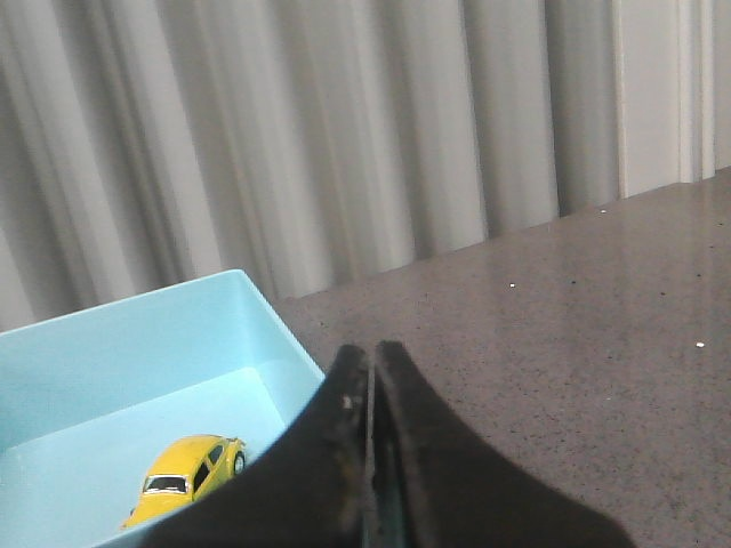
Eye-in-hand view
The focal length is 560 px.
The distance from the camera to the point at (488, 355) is 21.0 in.
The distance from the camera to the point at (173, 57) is 24.7 in.
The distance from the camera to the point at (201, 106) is 26.3 in.
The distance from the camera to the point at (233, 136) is 28.0 in.
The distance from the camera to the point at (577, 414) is 16.8 in.
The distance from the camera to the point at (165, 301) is 20.1 in.
